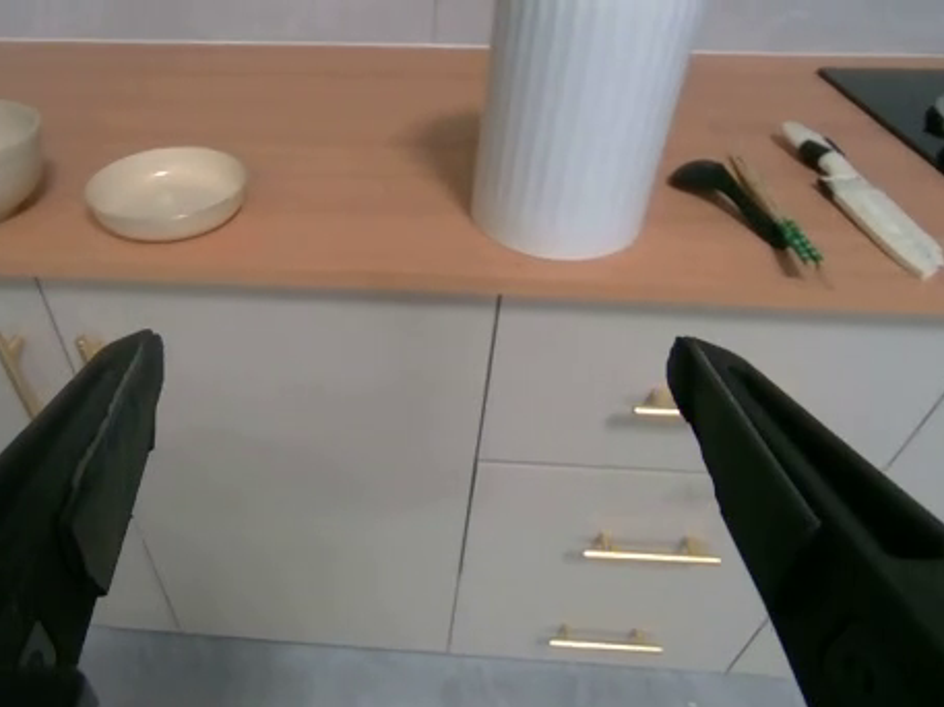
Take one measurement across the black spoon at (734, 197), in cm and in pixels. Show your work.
Actual span ≈ 10.2 cm
Opposite edges: (681, 165), (780, 225)
Apparent span = sqrt((780 - 681)^2 + (225 - 165)^2) = 116 px
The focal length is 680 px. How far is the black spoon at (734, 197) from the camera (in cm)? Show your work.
Distance from the camera = focal length * actual span / apparent span = 680 * 10.2 / 116 = 59.8 cm
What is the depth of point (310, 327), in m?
0.566
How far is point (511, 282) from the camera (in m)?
0.510
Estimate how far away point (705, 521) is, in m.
0.727
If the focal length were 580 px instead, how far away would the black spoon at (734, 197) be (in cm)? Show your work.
Distance from the camera = focal length * actual span / apparent span = 580 * 10.2 / 116 = 51.0 cm
